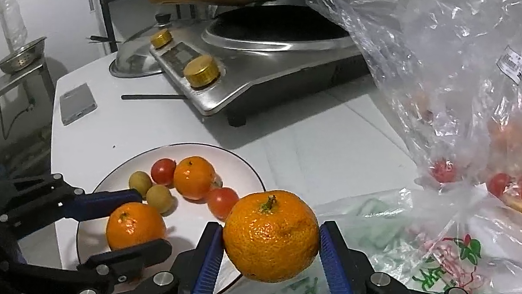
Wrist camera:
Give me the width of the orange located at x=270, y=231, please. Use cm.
Somewhere near 4.1 centimetres.

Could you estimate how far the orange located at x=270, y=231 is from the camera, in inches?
Somewhere near 4.1 inches.

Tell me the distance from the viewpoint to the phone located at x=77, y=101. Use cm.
Maybe 43.8 centimetres.

